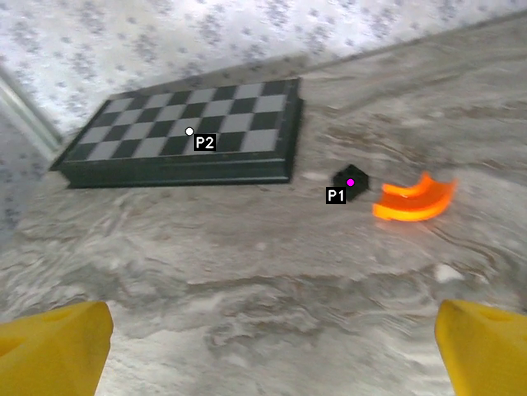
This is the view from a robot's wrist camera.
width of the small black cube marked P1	1.5 inches.
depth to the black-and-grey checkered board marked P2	17.8 inches.
